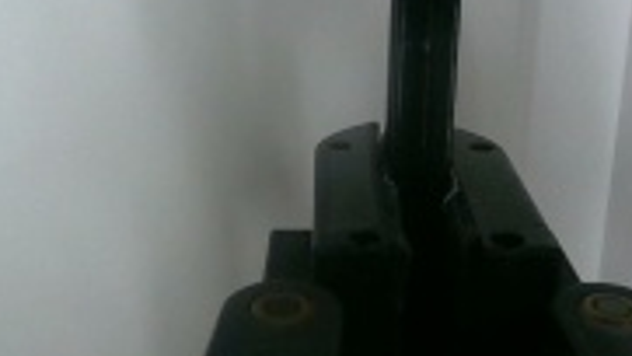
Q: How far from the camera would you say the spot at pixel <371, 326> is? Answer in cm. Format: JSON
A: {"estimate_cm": 8.0}
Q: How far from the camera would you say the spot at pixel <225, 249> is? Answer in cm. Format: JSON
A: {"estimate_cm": 20.4}
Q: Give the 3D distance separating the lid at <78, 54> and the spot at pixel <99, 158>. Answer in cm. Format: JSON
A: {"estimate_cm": 2.7}
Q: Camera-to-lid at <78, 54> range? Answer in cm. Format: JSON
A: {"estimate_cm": 18.3}
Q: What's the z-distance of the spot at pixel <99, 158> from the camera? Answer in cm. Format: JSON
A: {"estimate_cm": 19.1}
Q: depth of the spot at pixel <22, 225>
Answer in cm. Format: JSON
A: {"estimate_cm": 19.3}
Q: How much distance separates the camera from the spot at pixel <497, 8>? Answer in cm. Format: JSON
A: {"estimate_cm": 19.8}
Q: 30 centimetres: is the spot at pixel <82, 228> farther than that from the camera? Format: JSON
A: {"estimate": false}
